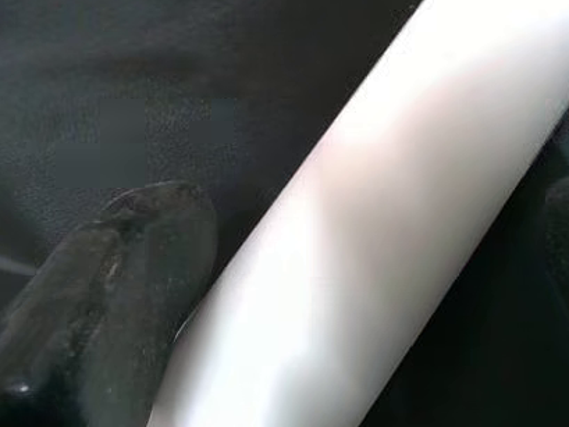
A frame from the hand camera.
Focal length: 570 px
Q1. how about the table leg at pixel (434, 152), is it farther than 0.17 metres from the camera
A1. No

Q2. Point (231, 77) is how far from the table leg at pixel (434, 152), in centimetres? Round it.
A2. Approximately 6 centimetres

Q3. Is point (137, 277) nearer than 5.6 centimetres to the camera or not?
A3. No

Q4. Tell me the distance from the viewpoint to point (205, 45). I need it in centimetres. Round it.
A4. Approximately 14 centimetres

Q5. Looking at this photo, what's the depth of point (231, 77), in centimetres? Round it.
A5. Approximately 14 centimetres

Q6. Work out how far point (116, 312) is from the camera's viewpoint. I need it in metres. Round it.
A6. Approximately 0.07 metres

